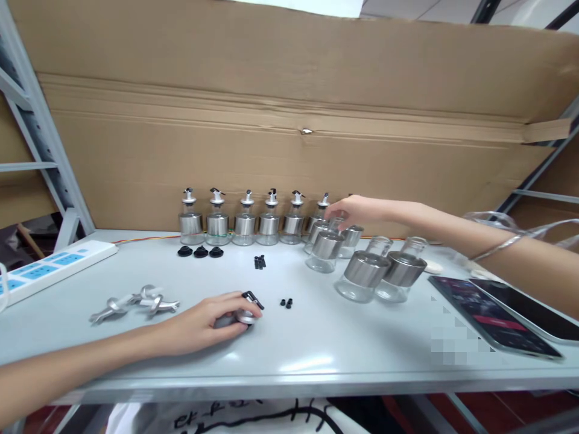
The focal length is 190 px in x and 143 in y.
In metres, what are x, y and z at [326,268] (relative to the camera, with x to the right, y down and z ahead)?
(0.076, 0.149, 0.431)

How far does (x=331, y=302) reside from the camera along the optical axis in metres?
0.338

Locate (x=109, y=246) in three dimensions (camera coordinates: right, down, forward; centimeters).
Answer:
(-38.3, 8.4, 35.1)

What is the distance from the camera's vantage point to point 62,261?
28.8 centimetres

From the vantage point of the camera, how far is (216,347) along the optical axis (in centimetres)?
21.6

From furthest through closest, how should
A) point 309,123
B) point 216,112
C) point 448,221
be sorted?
point 309,123
point 216,112
point 448,221

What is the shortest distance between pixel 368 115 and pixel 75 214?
0.767 m

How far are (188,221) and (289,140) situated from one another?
0.348m

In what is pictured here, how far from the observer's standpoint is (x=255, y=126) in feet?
1.355

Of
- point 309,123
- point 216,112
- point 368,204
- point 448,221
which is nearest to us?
point 448,221

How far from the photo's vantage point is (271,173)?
481 millimetres

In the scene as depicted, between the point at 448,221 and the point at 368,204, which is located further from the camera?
the point at 368,204

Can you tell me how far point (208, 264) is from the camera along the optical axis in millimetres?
383

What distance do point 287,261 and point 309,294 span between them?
10.8 cm

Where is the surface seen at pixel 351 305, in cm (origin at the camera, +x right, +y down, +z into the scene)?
(10.1, 19.7, 34.2)

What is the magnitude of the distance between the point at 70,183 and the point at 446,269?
91.0 centimetres

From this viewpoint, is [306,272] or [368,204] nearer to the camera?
[368,204]

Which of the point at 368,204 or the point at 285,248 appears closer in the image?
the point at 368,204

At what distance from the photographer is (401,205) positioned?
29.0 centimetres

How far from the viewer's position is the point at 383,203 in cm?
30.1

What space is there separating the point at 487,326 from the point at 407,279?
128 millimetres

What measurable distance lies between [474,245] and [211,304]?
31.2 cm

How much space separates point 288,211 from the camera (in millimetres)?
520
